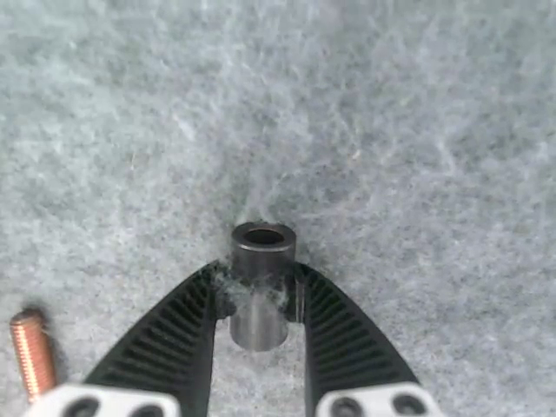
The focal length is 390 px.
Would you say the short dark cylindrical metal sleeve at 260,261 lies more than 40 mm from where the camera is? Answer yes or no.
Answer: yes
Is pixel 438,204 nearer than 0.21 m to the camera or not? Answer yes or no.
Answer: yes
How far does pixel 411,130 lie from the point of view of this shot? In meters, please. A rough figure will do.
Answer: 0.10 m
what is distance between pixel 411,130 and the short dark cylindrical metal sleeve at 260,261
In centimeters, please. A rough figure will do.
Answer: 5 cm
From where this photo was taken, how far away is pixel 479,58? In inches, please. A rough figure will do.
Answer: 4 in
